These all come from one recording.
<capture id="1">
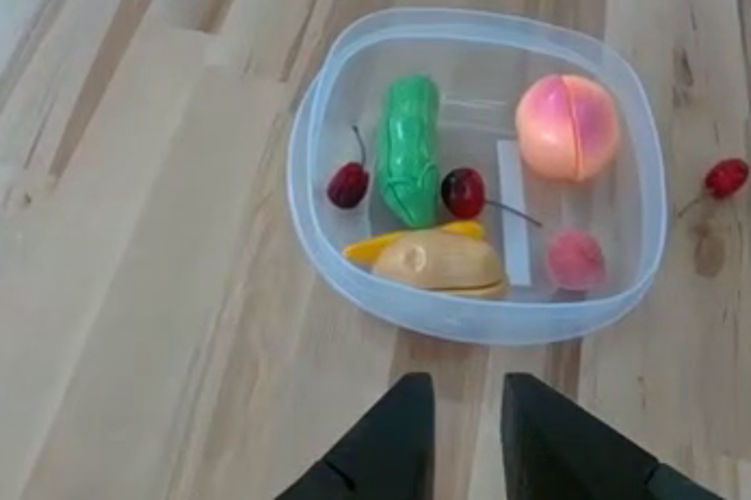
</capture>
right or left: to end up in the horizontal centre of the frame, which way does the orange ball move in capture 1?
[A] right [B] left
[B]
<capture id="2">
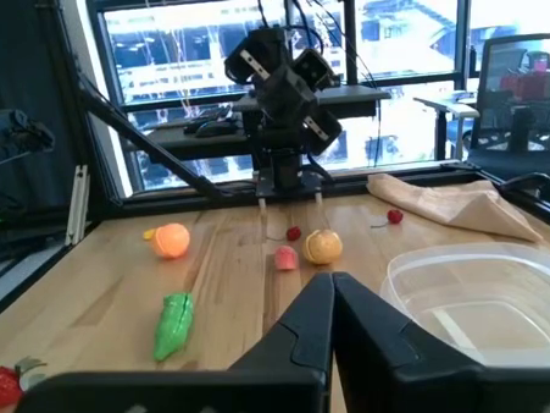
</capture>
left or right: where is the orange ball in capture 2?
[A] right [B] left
[B]
